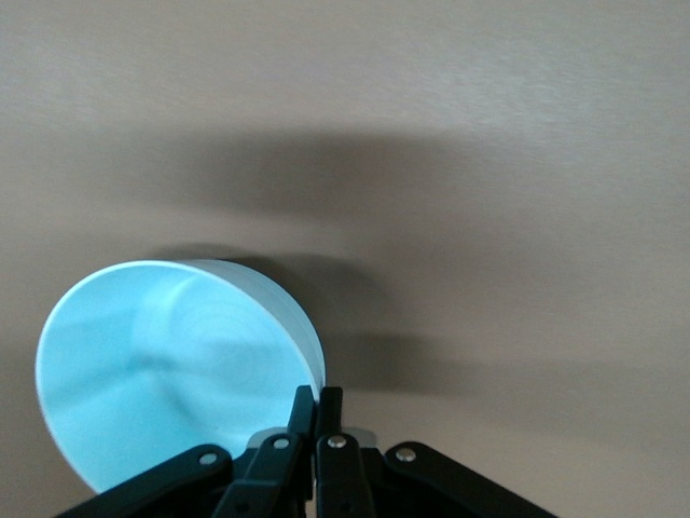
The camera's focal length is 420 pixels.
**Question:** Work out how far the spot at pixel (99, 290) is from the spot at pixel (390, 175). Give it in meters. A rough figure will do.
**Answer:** About 0.13 m apart.

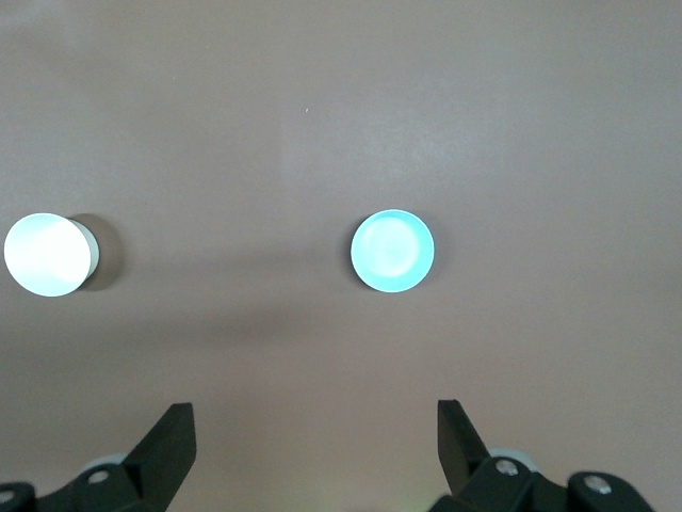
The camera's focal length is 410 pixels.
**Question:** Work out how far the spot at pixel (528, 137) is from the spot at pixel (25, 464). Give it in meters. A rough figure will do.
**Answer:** About 0.97 m apart.

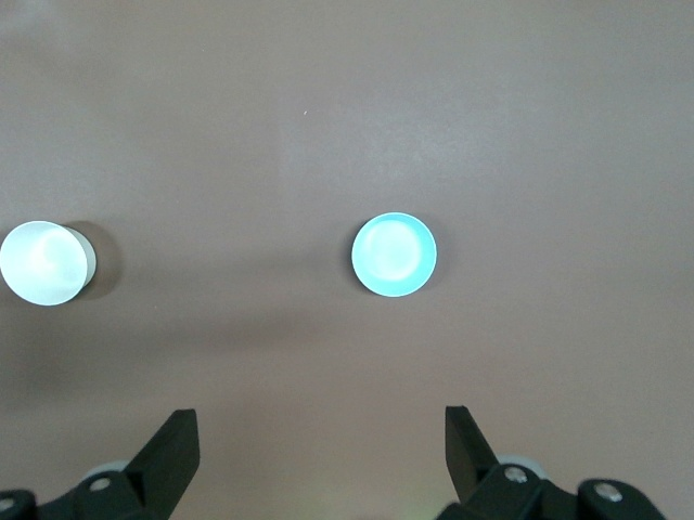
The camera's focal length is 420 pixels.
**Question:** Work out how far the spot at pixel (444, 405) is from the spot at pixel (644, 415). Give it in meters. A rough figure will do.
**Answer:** About 0.33 m apart.

